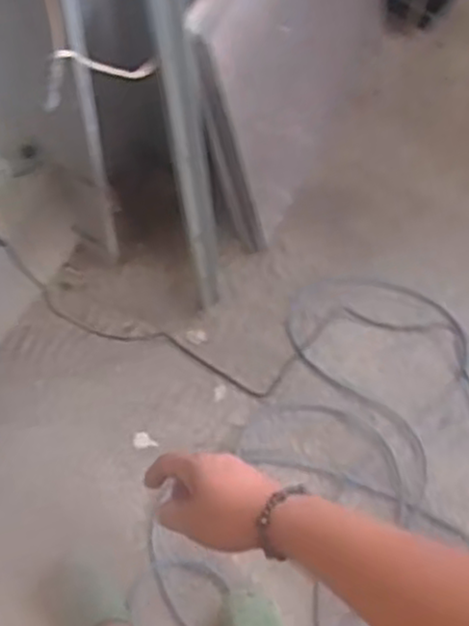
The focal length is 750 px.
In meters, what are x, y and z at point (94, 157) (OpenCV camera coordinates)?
(-0.216, -0.238, 1.146)

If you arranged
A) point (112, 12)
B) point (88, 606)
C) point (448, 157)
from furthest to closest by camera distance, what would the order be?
point (448, 157)
point (88, 606)
point (112, 12)

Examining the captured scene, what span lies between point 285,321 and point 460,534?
54.2cm

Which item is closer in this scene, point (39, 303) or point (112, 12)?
point (112, 12)

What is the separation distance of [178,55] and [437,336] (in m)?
0.871

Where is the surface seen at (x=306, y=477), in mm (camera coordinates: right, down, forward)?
(141, 329, 1503)

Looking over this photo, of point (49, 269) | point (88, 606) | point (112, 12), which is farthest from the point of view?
point (49, 269)

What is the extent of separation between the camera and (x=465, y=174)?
180.0cm

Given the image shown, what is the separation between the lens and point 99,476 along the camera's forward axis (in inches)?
56.56

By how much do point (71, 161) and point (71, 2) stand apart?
0.385 m

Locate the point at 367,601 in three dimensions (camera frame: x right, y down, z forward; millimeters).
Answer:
(85, 187, 488)

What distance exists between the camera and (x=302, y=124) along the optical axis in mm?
1523

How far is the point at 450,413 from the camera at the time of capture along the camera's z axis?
157.4 centimetres

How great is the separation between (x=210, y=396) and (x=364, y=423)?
1.024 ft

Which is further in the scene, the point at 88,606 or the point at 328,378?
the point at 328,378

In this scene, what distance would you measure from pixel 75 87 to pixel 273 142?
52.7 cm

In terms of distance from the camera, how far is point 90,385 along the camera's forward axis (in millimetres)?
1511

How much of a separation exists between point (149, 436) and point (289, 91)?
708mm

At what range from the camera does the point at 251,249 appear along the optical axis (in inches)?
62.47

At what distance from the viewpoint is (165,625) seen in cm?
138.4

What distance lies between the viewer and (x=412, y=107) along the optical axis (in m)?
1.812

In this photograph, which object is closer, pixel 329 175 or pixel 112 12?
pixel 112 12

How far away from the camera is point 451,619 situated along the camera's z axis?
43.9cm
